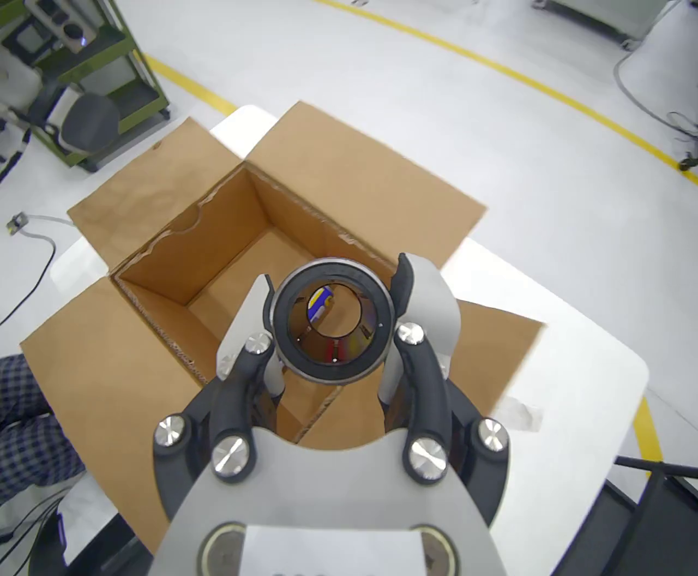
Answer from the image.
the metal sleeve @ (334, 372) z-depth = 9.8 cm.
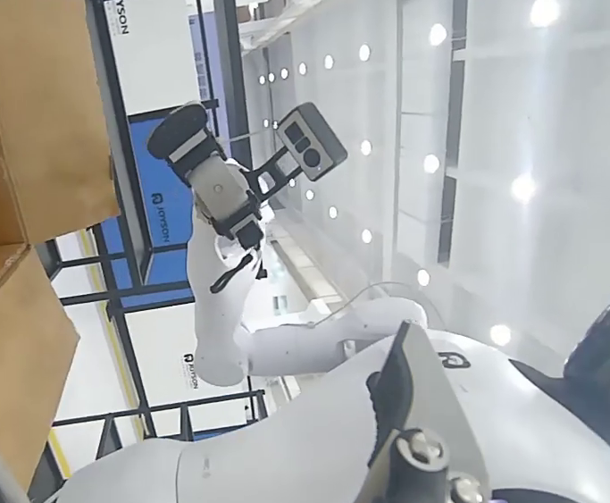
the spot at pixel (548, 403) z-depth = 47.5 cm.
